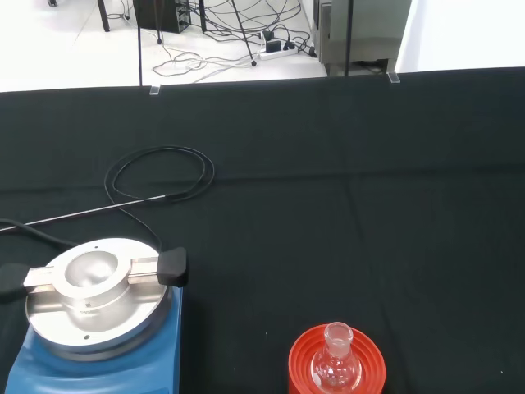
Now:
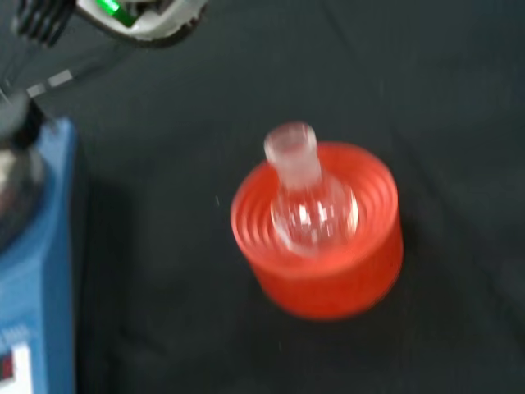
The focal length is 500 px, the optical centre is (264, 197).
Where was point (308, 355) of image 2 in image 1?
out of view
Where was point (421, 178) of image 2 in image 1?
[394, 357]
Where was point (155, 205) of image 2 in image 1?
[223, 324]
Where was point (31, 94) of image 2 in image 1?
[133, 204]
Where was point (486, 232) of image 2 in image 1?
out of view
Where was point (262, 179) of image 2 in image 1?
[308, 338]
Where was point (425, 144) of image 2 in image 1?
[400, 333]
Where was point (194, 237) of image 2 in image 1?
[248, 356]
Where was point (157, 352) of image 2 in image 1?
out of view
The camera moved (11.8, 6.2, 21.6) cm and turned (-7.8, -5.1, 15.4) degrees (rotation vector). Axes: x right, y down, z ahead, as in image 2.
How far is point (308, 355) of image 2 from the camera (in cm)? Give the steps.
In image 1: out of view, so can't triangulate
Estimated depth ≈ 27.5 cm
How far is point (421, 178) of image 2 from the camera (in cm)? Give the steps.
In image 1: (394, 357)
Lens distortion: small
Without the rotation = (394, 357) rotated by (7.8, 5.1, -15.4) degrees = (467, 243)
Parallax in y = 243 - 178 = 65 px
Pixels from centre = 243 - 197 = 46 px
Depth = (focal length * move down - pixels from centre * move ahead) / parallax = (500 * 6.2 - 46 * 21.6) / 65 = (3100 - 993.6) / 65 = 2106.4 / 65 = 32.4 cm
